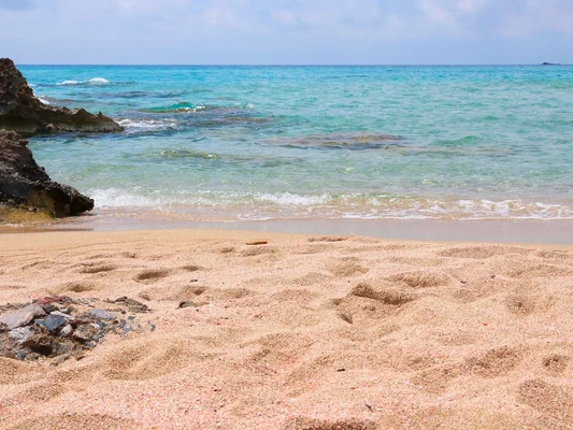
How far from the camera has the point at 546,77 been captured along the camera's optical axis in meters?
48.8

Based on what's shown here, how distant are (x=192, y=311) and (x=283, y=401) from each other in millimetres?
1222

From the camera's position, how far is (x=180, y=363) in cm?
305

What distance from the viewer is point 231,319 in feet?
12.0

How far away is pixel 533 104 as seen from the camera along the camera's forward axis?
22.0 m

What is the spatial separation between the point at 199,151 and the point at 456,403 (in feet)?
36.1

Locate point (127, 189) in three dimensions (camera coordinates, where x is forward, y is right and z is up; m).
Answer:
(9.46, -2.31, 0.37)

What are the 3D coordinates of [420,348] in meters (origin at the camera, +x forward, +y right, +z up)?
(3.16, 0.65, -0.65)

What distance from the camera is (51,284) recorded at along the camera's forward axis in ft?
14.7

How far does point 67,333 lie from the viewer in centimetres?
336

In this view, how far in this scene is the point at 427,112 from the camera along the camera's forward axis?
2033cm

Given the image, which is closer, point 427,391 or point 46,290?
point 427,391

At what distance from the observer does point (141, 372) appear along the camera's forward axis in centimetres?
300

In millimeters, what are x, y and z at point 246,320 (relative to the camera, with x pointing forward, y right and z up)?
(3634, -221, -589)

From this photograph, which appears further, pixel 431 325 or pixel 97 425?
pixel 431 325

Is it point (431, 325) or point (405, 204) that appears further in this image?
point (405, 204)

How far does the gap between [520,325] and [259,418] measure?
1676 mm

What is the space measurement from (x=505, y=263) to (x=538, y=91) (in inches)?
1055

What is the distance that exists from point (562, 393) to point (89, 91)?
35193mm

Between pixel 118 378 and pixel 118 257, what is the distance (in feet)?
8.25

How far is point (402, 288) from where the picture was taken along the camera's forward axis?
13.4 ft

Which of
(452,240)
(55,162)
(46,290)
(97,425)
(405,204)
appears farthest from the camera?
(55,162)

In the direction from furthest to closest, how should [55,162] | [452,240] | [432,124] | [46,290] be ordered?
[432,124] → [55,162] → [452,240] → [46,290]
